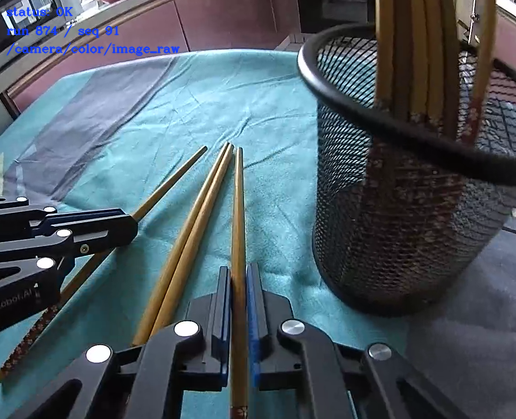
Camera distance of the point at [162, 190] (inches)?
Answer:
6.9
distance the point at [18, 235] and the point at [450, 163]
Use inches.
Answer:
7.3
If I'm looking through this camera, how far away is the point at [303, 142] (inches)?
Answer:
7.6
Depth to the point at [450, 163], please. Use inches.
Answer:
1.7
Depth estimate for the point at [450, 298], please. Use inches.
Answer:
4.4
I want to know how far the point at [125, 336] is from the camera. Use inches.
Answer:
4.8
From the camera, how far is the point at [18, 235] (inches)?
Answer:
4.5
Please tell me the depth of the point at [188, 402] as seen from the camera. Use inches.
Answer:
4.0
